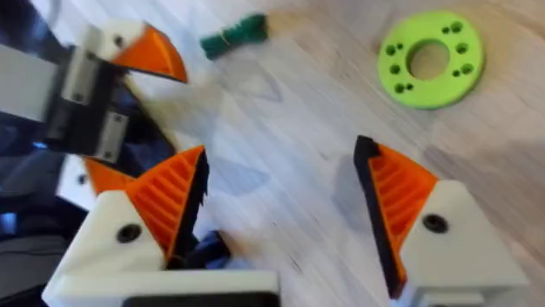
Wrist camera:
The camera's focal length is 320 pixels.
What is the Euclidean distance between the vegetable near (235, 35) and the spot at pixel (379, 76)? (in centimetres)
19

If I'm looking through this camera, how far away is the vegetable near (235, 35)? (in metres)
0.41

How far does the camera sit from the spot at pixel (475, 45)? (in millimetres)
288

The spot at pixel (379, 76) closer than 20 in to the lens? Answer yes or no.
yes

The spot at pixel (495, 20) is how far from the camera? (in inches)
12

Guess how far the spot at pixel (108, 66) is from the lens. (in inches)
12

